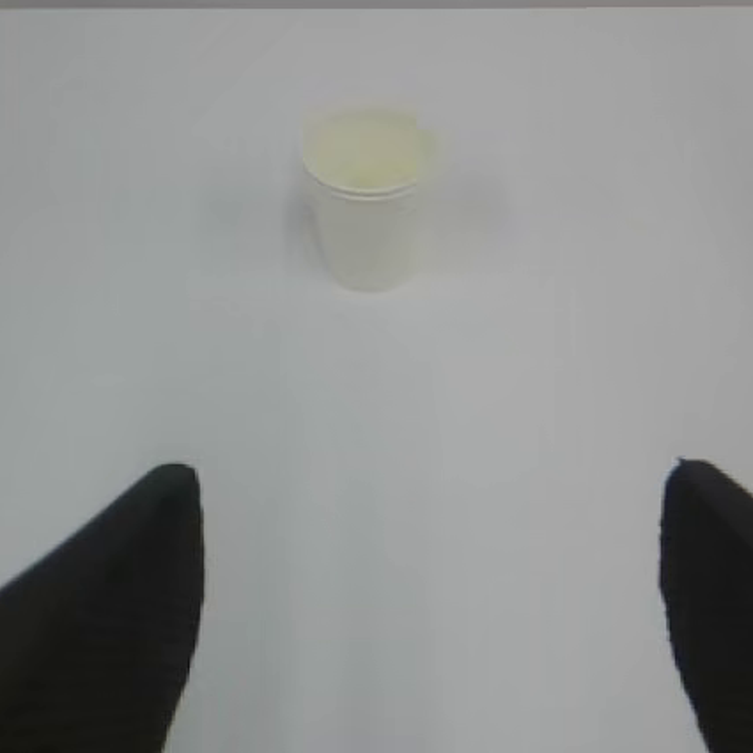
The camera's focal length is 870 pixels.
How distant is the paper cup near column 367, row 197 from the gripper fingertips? 13in away.
